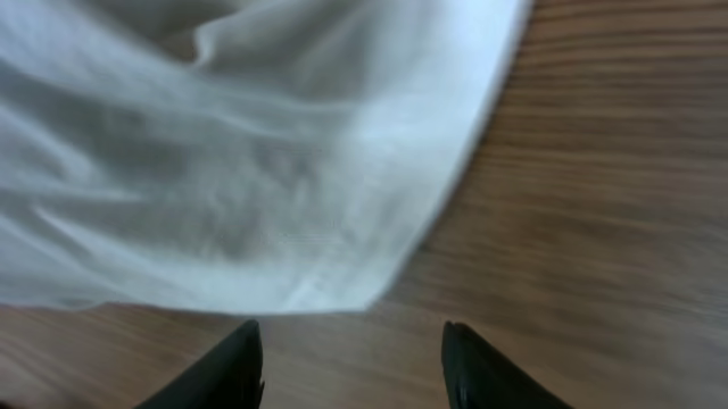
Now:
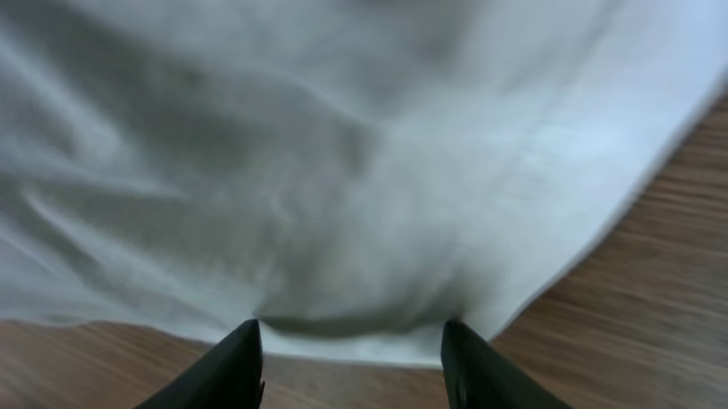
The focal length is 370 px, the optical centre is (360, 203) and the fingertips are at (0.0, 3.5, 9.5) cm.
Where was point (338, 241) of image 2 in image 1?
[259, 221]
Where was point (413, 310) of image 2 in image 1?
[322, 269]
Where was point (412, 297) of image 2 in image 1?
[319, 259]
